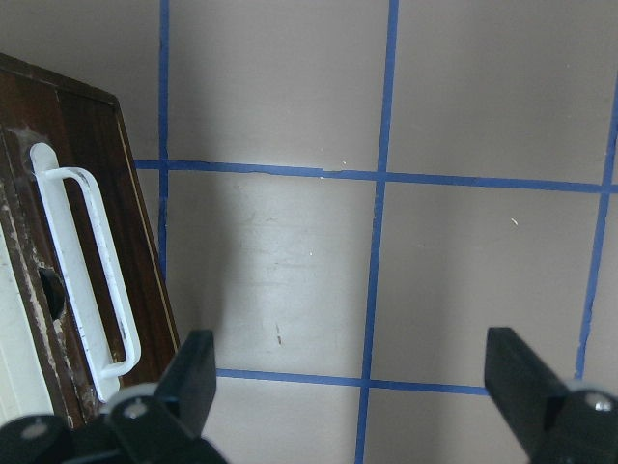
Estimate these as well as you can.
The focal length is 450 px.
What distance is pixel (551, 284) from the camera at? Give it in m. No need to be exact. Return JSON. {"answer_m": 0.50}
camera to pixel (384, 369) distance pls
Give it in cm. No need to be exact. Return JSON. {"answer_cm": 52}
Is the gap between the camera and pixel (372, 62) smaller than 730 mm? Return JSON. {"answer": true}
